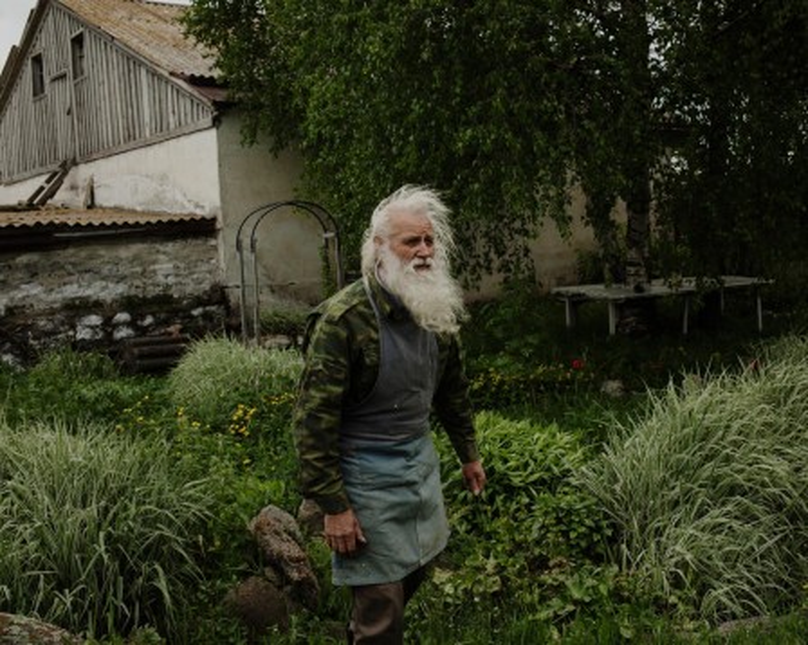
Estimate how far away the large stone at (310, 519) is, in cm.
556.2
